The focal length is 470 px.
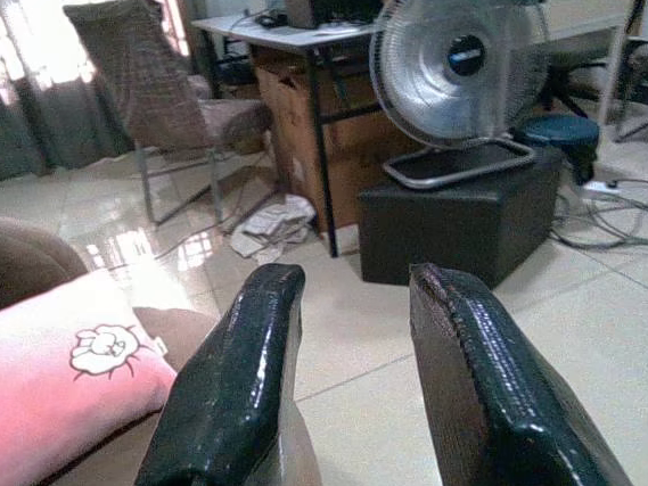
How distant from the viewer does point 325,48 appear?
1.245 metres

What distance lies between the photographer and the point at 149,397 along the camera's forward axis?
57.7cm

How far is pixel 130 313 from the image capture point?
25.52 inches

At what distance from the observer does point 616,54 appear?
1.587 m

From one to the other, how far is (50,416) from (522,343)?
586 millimetres

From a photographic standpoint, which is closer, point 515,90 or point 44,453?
point 44,453

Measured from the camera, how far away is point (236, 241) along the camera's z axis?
167.6 cm

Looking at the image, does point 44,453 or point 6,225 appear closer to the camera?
point 44,453

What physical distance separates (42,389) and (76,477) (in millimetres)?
116

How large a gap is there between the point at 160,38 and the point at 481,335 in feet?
5.201

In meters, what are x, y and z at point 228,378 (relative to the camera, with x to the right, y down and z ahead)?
(-0.013, 0.018, 0.062)

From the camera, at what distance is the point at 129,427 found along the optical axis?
0.586 m

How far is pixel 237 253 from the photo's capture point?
1.642m

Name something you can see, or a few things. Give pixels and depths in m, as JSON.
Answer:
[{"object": "pink pillow", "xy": [30, 395], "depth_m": 0.514}]

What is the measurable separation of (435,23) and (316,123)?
41.4 cm

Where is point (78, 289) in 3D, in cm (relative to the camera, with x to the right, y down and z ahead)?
(-35.2, 6.7, 65.6)

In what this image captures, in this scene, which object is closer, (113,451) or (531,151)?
(113,451)

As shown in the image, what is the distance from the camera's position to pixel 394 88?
1.178 meters
